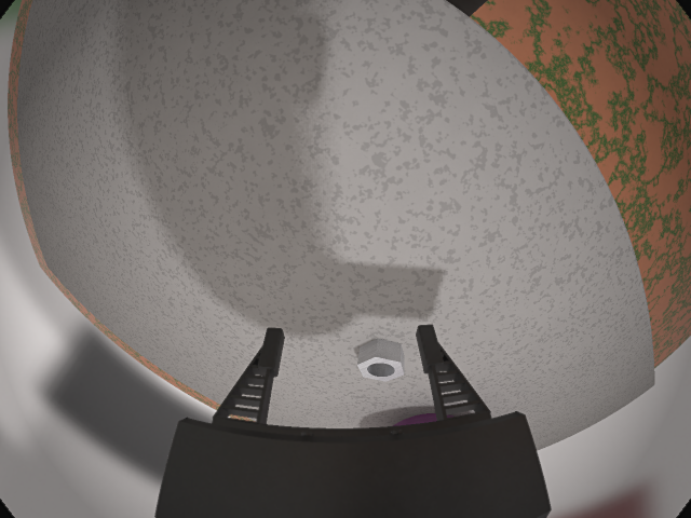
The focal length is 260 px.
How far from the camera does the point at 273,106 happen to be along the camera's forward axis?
0.125 m

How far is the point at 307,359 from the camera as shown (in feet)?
0.862

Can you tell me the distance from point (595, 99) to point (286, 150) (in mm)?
1292

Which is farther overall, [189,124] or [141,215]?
[141,215]

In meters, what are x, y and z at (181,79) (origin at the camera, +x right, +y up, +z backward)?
(-0.105, 0.115, -0.116)

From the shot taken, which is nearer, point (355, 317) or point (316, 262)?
point (316, 262)

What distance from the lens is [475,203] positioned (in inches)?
5.48

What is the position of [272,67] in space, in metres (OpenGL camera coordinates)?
(-0.040, 0.104, -0.111)

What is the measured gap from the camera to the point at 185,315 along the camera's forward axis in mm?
263

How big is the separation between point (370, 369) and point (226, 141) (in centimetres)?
21.9

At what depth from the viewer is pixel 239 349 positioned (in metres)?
0.279

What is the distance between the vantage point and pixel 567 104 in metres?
0.634

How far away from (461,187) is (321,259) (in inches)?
4.08

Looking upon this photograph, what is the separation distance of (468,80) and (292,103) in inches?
3.70

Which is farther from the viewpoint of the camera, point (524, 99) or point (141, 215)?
point (141, 215)

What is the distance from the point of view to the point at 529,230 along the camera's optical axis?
14.1 centimetres

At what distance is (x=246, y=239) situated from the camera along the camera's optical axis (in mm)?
182
